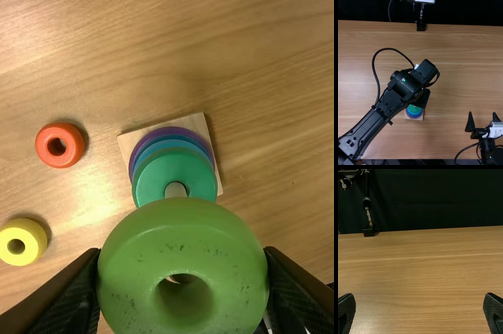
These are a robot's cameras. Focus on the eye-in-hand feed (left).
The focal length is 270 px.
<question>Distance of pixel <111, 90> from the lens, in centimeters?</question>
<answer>About 26.1 centimeters.</answer>
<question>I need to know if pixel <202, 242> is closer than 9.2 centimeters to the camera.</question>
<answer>Yep.</answer>
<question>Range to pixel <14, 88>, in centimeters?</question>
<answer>About 25.9 centimeters.</answer>
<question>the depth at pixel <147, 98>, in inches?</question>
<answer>About 10.4 inches.</answer>
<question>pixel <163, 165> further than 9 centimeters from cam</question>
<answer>Yep.</answer>
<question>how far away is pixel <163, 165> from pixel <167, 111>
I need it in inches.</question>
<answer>About 3.9 inches.</answer>
